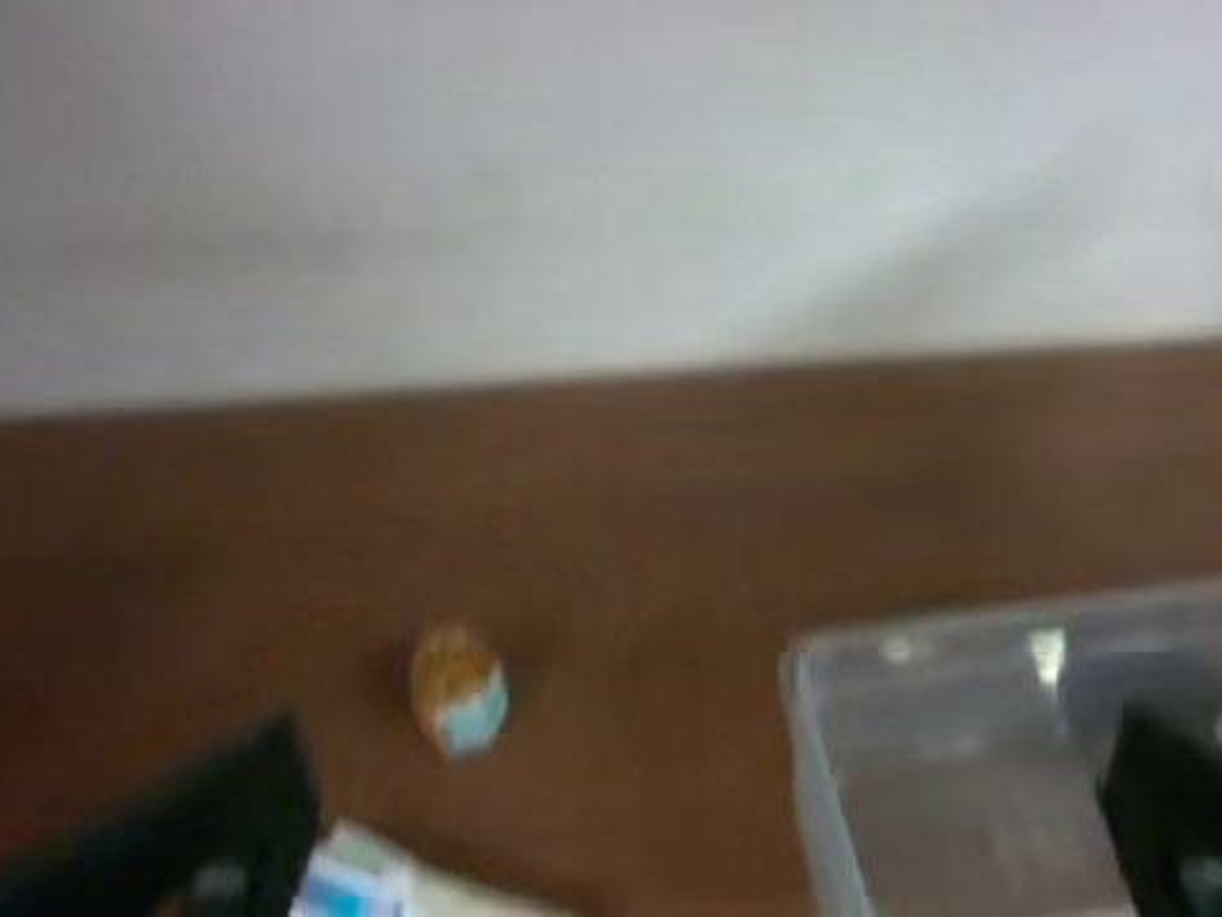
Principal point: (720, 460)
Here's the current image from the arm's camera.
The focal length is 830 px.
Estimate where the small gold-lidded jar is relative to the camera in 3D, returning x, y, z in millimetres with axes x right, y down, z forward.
-126, 105, 398

